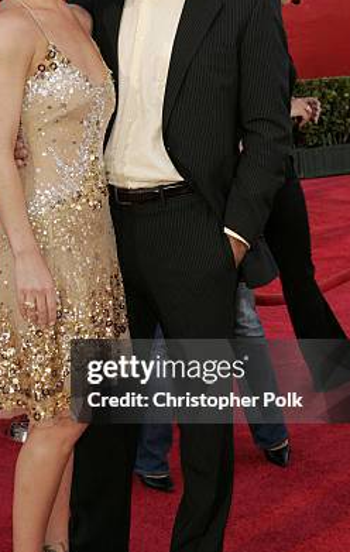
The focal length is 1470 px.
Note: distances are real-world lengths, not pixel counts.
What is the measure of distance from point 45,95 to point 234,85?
0.53 meters

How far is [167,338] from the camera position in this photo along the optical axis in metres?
3.67

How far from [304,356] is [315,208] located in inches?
181

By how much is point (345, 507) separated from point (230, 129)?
143cm

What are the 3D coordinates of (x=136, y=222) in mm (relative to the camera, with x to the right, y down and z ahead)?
(-95, -132, 3598)

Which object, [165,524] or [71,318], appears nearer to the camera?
[71,318]

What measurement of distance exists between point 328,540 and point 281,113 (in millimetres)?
1324

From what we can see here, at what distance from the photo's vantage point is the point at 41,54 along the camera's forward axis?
10.7ft

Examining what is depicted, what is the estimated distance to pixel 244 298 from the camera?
4.84 metres

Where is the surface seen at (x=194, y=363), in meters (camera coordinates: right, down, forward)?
(0.05, 0.22, 3.66)

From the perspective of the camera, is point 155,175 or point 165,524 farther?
point 165,524

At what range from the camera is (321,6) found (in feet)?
42.2

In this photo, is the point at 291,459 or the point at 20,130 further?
the point at 291,459

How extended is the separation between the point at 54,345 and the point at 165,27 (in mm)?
838

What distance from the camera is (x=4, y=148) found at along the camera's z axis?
3.19 metres

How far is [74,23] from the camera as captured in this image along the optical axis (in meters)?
3.44

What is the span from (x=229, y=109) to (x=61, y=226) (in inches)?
21.4

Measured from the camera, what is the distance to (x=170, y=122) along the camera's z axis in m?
3.52

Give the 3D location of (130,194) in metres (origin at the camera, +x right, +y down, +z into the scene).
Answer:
(-0.11, -0.20, 3.58)

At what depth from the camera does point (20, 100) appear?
320 centimetres

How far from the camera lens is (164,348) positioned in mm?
4144
